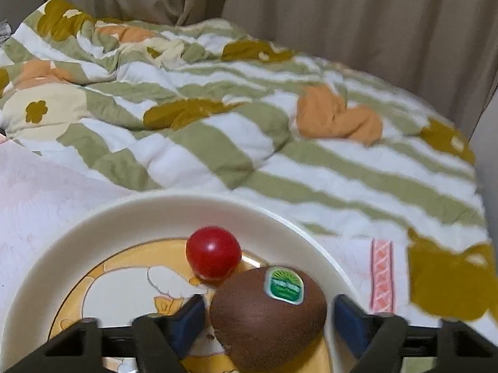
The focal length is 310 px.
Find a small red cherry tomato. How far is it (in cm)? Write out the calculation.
Location: (214, 254)
Edges: (190, 265), (237, 240)
Apparent size = sqrt((237 - 190)^2 + (265 - 240)^2) = 53 px
Actual size ≈ 3.1 cm
Depth = focal length * actual size / apparent size = 310 * 3.1 / 53 = 18.1 cm
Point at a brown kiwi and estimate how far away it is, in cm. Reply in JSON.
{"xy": [262, 331], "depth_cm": 12.1}
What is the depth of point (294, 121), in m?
0.611
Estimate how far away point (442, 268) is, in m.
0.351
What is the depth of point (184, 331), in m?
0.104
